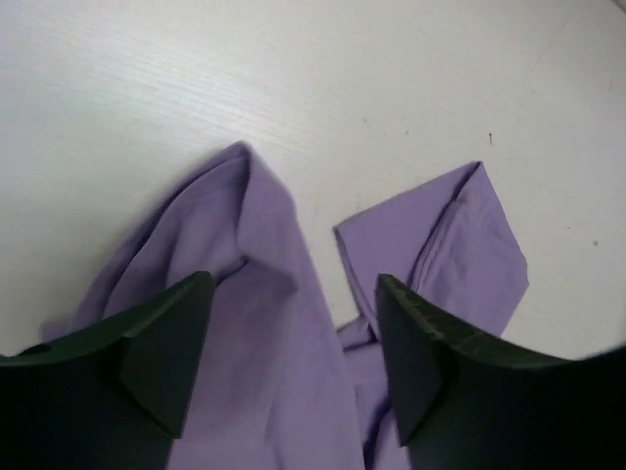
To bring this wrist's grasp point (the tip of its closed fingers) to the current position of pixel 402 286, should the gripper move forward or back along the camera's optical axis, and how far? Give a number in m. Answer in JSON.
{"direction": "back", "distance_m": 0.023}

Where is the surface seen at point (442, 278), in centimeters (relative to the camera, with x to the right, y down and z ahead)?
(10.6, 3.1, 29.7)

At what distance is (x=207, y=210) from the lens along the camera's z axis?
217mm

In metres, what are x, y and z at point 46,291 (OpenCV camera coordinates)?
(-0.136, 0.028, 0.199)

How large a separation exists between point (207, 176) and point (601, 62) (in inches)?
14.88

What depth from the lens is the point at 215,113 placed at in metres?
0.220

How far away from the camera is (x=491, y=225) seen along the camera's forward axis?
306 millimetres

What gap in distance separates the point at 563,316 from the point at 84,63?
1.523 feet

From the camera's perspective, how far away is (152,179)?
0.695 ft

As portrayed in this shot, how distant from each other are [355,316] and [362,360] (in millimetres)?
33

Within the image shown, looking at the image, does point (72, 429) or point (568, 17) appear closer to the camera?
point (72, 429)

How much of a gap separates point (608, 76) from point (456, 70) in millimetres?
192

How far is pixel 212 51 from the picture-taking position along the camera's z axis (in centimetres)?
21.4

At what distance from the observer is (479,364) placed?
2.41 inches

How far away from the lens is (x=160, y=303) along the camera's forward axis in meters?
0.108

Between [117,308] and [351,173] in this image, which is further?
[351,173]

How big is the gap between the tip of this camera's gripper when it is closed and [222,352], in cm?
9.2

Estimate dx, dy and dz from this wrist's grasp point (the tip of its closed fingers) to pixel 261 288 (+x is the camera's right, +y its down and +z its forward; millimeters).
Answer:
(-20, 12, 74)

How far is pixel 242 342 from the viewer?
219mm

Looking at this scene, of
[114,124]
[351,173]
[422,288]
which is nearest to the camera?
[114,124]

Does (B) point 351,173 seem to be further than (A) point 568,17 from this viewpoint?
No

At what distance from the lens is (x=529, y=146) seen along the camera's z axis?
33.2 centimetres

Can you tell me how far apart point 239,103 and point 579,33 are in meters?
0.316

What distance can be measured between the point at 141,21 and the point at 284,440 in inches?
10.16

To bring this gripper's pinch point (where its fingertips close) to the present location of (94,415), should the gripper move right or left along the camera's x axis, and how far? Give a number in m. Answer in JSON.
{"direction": "left", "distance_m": 0.032}

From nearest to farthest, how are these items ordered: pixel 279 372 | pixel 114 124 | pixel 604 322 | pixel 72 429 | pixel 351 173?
pixel 72 429
pixel 114 124
pixel 279 372
pixel 351 173
pixel 604 322

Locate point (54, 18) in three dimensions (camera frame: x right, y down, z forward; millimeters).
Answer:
(-120, -106, 182)
